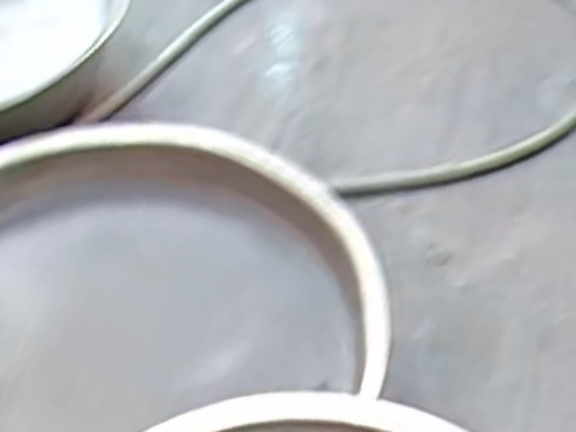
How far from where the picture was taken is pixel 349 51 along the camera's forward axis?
1907 mm

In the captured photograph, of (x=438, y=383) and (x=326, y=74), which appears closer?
(x=438, y=383)

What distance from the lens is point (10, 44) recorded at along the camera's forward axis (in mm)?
1674

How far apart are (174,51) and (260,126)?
0.246 m

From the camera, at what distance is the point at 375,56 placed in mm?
1893

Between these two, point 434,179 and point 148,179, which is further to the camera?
point 434,179

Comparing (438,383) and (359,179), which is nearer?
(438,383)

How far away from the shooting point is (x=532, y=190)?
63.10 inches

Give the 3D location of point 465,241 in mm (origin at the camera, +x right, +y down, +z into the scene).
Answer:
(298, 42, 1542)

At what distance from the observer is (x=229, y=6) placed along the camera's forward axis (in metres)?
2.021

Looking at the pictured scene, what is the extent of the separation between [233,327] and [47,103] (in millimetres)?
629

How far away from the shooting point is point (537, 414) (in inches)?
51.63

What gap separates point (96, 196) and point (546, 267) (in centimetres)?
72.8

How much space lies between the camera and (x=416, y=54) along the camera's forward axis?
1.896 meters

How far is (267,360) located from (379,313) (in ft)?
0.534

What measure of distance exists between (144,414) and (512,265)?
0.653 m

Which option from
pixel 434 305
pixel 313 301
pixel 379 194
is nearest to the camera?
pixel 313 301

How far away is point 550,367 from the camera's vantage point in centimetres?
137.3

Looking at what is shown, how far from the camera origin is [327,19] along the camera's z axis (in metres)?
1.963

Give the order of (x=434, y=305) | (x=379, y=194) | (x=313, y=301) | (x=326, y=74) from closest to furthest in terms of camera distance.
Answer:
(x=313, y=301) → (x=434, y=305) → (x=379, y=194) → (x=326, y=74)

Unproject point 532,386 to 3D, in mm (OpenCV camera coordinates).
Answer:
(356, 247, 1346)

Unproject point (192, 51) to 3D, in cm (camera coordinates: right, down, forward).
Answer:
(-20.6, -35.5, 196.2)

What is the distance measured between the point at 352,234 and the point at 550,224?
41.5 cm
